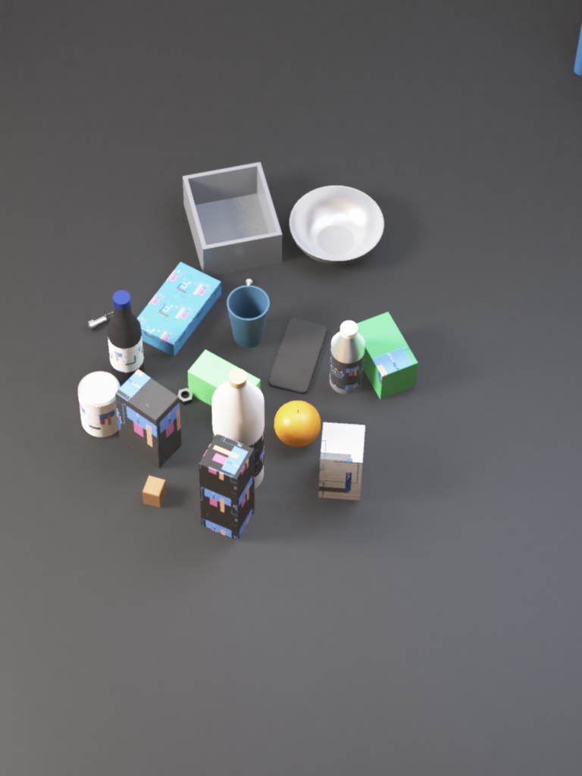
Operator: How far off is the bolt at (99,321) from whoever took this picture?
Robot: 4.22 meters
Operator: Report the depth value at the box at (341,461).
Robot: 3.92 meters
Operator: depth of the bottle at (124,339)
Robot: 4.04 meters
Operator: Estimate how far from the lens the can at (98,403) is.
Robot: 4.01 meters
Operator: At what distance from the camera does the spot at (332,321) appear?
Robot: 4.24 meters
